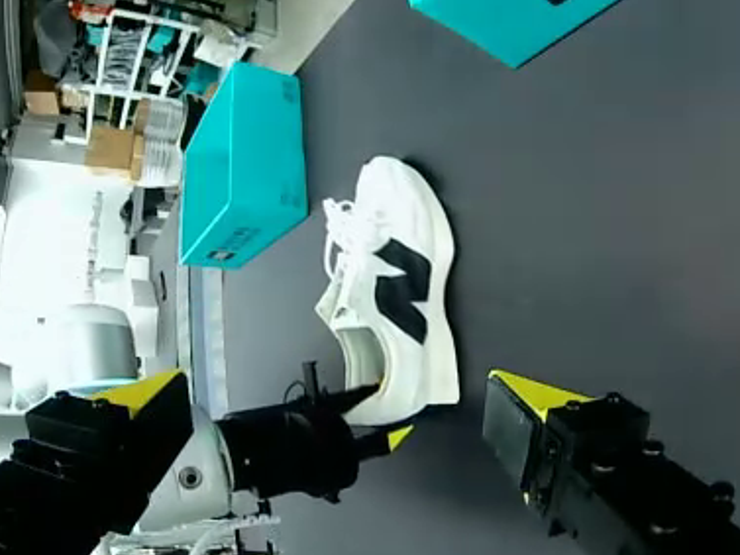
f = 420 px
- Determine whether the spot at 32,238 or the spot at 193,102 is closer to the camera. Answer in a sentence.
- In this photo, of the spot at 32,238 and the spot at 193,102, the one closer to the camera is the spot at 193,102.
